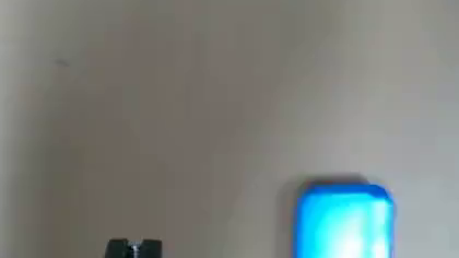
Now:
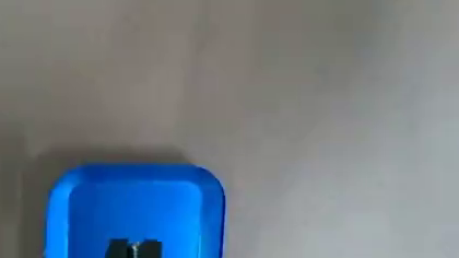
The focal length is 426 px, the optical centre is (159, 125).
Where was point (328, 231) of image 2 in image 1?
[433, 218]
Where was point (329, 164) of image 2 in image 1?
[434, 177]
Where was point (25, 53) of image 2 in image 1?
[270, 120]
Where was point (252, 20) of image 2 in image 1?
[390, 93]
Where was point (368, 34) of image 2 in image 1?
[457, 97]
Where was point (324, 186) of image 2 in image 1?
[431, 191]
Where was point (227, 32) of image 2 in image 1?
[376, 102]
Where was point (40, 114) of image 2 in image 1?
[276, 154]
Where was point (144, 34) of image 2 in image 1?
[332, 106]
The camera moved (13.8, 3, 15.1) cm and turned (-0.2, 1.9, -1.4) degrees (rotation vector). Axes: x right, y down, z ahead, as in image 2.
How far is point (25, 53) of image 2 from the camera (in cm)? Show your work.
Same point in image 1: (270, 120)
Lens distortion: small
Corrected for the turn = (270, 120) rotated by (0.2, -1.9, 1.4) degrees = (255, 121)
Shift in x = 255 - 25 = 230 px
Pixels from centre = 255 - 159 = 96 px
Depth = (focal length * move right - pixels from centre * move ahead) / shift = (426 * 13.8 - 96 * 15.1) / 230 = (5878.8 - 1449.6) / 230 = 4429.2 / 230 = 19.3 cm
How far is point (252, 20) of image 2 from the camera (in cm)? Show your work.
Same point in image 1: (390, 93)
Lens distortion: small
Corrected for the turn = (390, 93) rotated by (0.2, -1.9, 1.4) degrees = (373, 97)
Shift in x = 373 - 252 = 121 px
Pixels from centre = 373 - 159 = 214 px
Depth = (focal length * move right - pixels from centre * move ahead) / shift = (426 * 13.8 - 214 * 15.1) / 121 = (5878.8 - 3231.4) / 121 = 2647.4 / 121 = 21.9 cm
